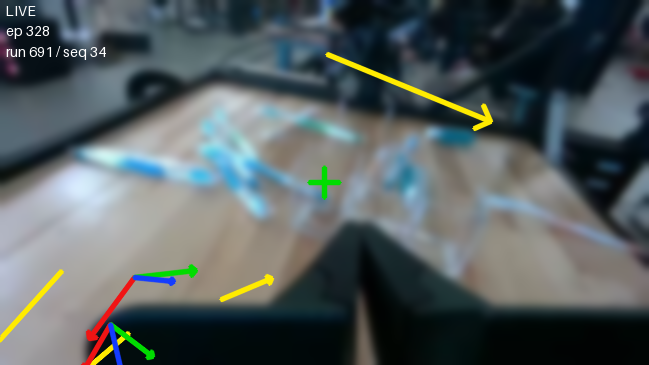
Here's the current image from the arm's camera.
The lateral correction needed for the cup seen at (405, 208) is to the right.
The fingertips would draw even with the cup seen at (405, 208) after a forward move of 28.5 cm.
